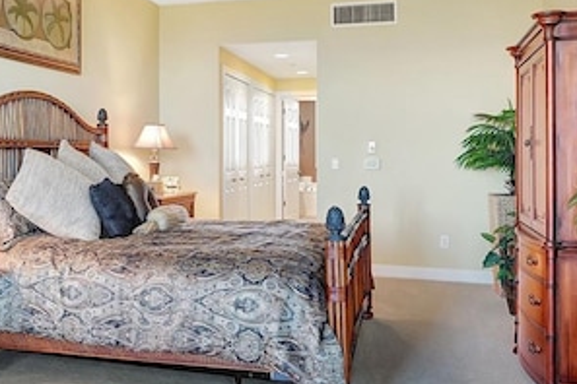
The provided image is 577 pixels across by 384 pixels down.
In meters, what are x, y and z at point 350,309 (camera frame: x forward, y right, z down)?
(3.11, 0.29, 0.57)

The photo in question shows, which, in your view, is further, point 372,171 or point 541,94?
point 372,171

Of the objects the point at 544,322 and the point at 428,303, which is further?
the point at 428,303

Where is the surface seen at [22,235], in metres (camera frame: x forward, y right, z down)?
(3.42, -1.52, 0.25)

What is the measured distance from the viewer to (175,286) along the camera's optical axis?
9.53 ft

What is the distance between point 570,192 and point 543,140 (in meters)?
0.30

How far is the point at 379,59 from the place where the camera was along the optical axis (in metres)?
6.35

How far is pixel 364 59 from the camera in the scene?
6.38 meters

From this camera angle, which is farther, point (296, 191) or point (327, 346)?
point (296, 191)

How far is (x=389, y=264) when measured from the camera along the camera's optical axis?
6.42 metres

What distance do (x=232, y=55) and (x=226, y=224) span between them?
328 centimetres

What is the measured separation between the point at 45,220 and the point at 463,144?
410 centimetres

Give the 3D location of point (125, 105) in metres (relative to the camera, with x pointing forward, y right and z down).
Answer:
(5.80, -1.55, -0.81)

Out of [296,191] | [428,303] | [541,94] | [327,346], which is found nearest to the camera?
[327,346]

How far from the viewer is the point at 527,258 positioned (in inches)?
140

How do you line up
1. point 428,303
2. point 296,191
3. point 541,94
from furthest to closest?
point 296,191, point 428,303, point 541,94

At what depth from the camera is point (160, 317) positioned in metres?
2.91

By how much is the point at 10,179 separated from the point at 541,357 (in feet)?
10.3

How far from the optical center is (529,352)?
3.48 m

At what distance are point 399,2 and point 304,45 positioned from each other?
104 centimetres

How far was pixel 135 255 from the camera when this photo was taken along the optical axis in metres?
3.08

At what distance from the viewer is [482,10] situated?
615cm

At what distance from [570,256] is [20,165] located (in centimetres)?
317
